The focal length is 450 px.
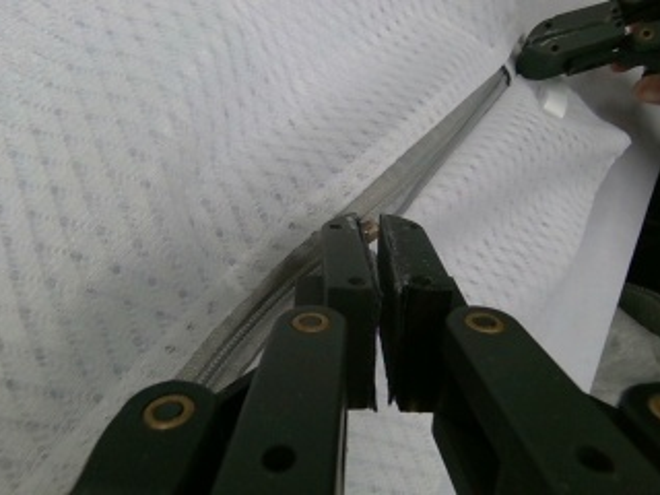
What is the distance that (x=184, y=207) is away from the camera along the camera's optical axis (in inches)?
4.81

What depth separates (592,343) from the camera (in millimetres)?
232

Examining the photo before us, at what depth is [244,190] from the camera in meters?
0.121

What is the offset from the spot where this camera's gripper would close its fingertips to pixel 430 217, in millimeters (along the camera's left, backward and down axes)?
(-28, -50, -13)

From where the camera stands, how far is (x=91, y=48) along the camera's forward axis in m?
0.111

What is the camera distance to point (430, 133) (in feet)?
0.564

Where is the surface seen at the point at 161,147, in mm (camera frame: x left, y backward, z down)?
(45, -118, -27)

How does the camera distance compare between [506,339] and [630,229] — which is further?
[630,229]

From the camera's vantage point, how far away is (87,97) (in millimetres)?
110

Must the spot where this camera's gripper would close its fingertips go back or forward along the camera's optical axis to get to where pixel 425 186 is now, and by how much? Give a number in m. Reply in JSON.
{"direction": "forward", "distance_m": 0.055}

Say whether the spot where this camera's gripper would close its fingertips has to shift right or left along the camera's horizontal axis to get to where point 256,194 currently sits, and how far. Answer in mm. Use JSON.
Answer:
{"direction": "left", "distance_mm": 28}

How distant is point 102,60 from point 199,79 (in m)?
0.025

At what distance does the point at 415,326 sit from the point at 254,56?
101mm

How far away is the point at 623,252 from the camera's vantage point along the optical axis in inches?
10.27

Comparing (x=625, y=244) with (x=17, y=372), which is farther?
(x=625, y=244)

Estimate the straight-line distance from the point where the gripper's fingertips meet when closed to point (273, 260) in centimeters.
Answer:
2.5

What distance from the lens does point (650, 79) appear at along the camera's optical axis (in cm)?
21.5

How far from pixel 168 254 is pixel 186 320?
0.024m

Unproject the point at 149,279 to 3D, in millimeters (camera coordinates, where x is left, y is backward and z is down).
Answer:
(46, -114, 8)

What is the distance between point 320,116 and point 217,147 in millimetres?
36

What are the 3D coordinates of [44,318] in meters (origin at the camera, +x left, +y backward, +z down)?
(0.065, -0.101, 0.016)

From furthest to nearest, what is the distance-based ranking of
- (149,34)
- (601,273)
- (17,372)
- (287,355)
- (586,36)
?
(601,273)
(586,36)
(149,34)
(17,372)
(287,355)

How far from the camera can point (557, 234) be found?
0.625 ft

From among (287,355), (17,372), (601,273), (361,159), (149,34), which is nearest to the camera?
(287,355)

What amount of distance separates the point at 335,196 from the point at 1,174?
8.5 centimetres

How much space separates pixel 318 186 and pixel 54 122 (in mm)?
70

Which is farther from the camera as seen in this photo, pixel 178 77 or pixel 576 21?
pixel 576 21
